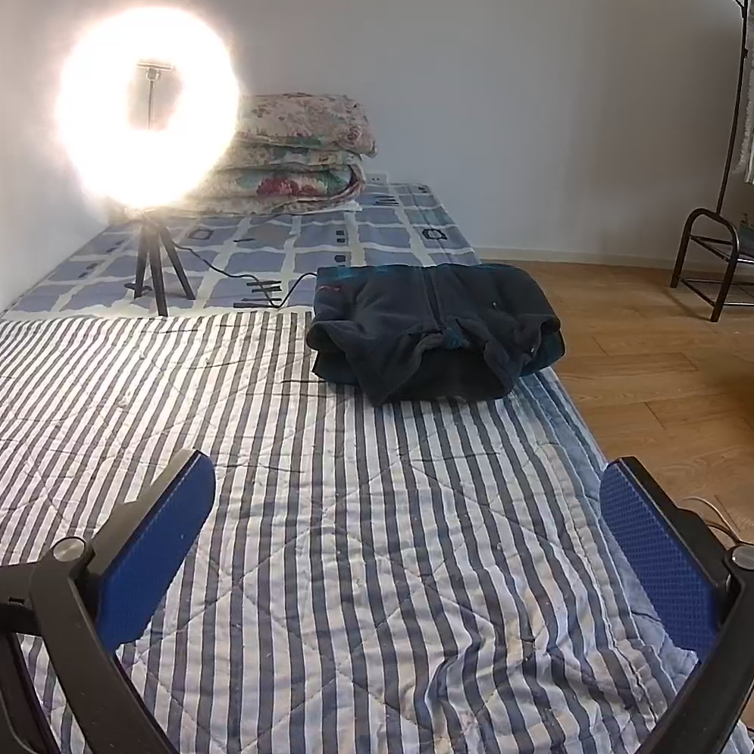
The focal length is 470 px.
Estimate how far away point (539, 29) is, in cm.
147.3
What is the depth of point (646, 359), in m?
1.28
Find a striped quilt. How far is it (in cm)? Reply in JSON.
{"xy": [324, 518], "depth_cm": 37.5}
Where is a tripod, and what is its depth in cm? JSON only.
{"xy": [155, 260], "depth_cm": 68.2}
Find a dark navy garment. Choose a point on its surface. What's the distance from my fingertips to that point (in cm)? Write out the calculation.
Where the fingertips would meet: at (393, 440), depth ~ 12.9 cm
Dark navy garment: at (433, 332), depth ~ 54.7 cm
Forward = object depth - fingertip depth = 54.7 - 12.9 = 41.8 cm
Right of the fingertips ~ 5.1 cm
Down from the fingertips ~ -1.2 cm
Distance = sqrt(forward**2 + right**2 + down**2) = sqrt(41.8**2 + 5.1**2 + (-1.2)**2) = 42.1 cm
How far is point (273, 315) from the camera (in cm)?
68.1
